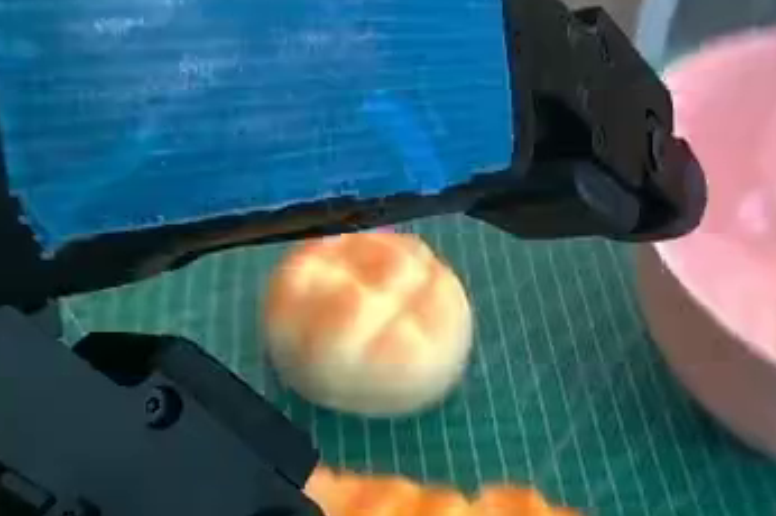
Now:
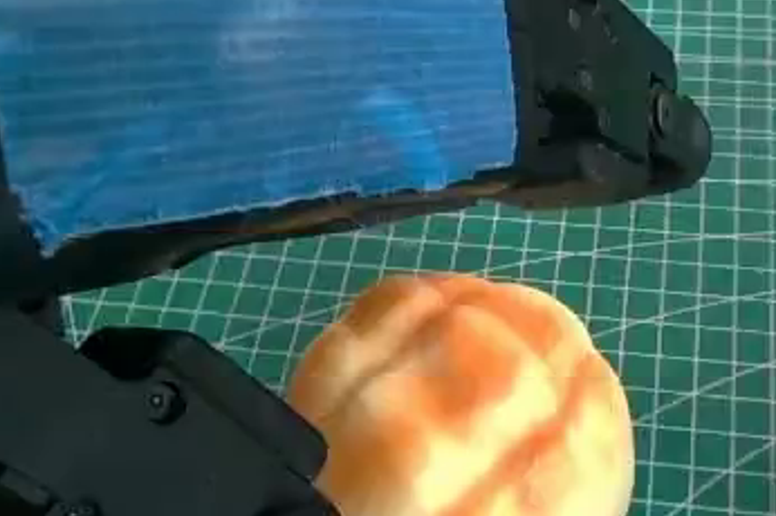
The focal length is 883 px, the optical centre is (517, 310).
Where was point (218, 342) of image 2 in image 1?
[178, 319]
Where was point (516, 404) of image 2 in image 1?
[406, 277]
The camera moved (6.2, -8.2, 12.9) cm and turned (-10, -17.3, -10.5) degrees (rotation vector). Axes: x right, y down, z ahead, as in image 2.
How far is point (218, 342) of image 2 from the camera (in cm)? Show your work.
Same point in image 1: (178, 319)
Lens distortion: small
Corrected for the turn = (178, 319) rotated by (10, 17.3, 10.5) degrees = (473, 132)
Parallax in x = 473 - 218 = 255 px
Pixels from centre = 473 - 517 = -44 px
Depth = (focal length × move right - pixels from centre × move ahead) / parallax = (883 × 6.2 - (-44) × 12.9) / 255 = (5474.6 - (-567.6)) / 255 = 6042.2 / 255 = 23.7 cm
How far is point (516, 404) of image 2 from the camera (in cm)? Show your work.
Same point in image 1: (406, 277)
Lens distortion: small
Corrected for the turn = (406, 277) rotated by (10, 17.3, 10.5) degrees = (697, 123)
Parallax in y = 123 - 404 = -281 px
Pixels from centre = 123 - 310 = -187 px
Depth = (focal length × move down - pixels from centre × move ahead) / parallax = (883 × (-8.2) - (-187) × 12.9) / (-281) = (-7240.6 - (-2412.3)) / (-281) = -4828.3 / (-281) = 17.2 cm
